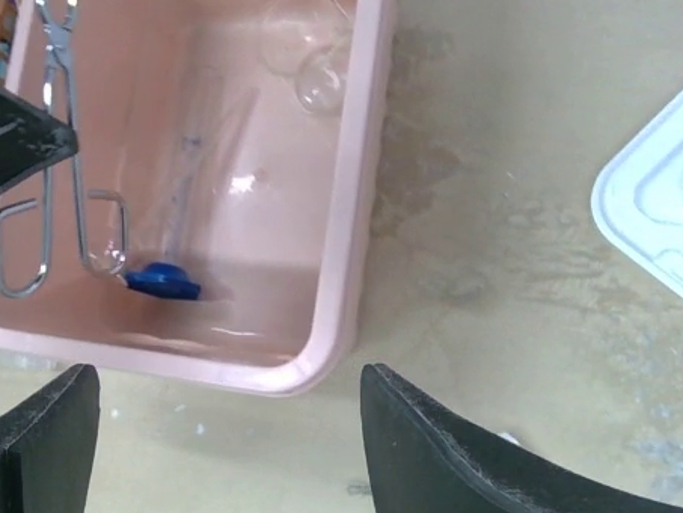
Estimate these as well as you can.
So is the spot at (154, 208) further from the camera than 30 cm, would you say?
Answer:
Yes
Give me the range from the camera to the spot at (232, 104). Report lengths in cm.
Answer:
48.3 cm
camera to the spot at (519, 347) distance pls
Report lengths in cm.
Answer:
40.6 cm
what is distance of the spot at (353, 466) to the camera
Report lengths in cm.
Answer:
41.3 cm
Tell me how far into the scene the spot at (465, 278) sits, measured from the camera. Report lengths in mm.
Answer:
422 mm
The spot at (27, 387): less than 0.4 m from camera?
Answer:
No
